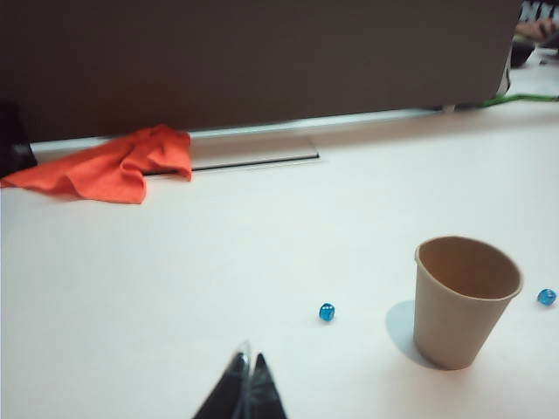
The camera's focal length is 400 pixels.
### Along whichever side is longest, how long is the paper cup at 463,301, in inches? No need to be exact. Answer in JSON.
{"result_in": 4}

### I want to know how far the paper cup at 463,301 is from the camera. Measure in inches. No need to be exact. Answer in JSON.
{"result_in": 11}

